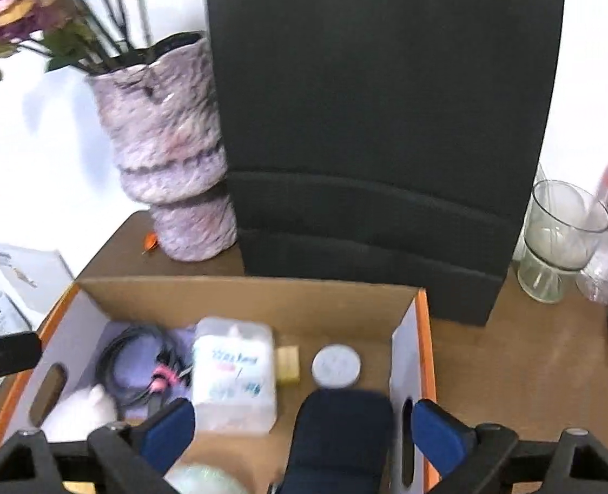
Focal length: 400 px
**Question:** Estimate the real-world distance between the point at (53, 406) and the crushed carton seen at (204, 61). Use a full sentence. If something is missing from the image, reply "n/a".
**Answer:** n/a

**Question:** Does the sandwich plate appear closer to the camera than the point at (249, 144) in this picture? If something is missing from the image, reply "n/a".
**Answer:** n/a

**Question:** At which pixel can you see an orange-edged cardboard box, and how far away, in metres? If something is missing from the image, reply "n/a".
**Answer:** (250, 293), 0.336 meters

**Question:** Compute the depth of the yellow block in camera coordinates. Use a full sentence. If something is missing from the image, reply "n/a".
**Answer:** The distance between the camera and the yellow block comes out to 0.330 meters.

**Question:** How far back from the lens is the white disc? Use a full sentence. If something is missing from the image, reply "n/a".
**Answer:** Judging by eye, the white disc is 0.328 meters from the camera.

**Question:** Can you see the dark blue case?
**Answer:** yep

